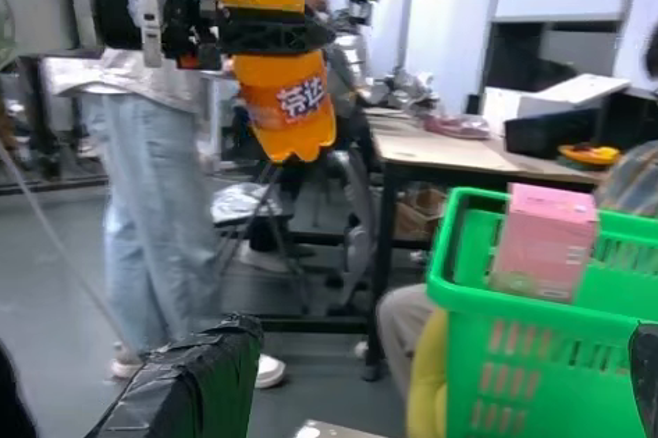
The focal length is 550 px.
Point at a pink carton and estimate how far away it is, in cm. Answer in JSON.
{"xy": [550, 227], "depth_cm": 45.9}
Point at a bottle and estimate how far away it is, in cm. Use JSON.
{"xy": [284, 92], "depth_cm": 36.2}
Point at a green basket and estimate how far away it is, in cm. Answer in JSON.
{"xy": [540, 398], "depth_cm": 50.3}
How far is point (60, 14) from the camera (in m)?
0.307
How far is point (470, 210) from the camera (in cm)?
70.6
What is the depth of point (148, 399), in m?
0.069
